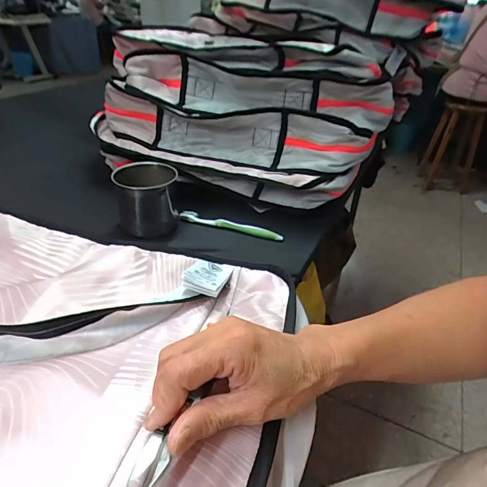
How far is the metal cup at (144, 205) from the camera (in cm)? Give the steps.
Edges: (145, 161), (145, 238)
Physical size across the line of sight ≈ 13.0 cm
Apparent size = 238 − 161 = 77 px
Focal length ≈ 380 px
Distance from the camera = focal length × physical size / apparent size = 380 × 13.0 / 77 = 64.2 cm
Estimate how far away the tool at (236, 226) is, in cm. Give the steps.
Edges: (178, 214), (283, 237)
Physical size across the line of sight ≈ 18.4 cm
Apparent size = √((283 − 178)² + (237 − 214)²) = 107 px
Distance from the camera = focal length × physical size / apparent size = 380 × 18.4 / 107 = 65.3 cm
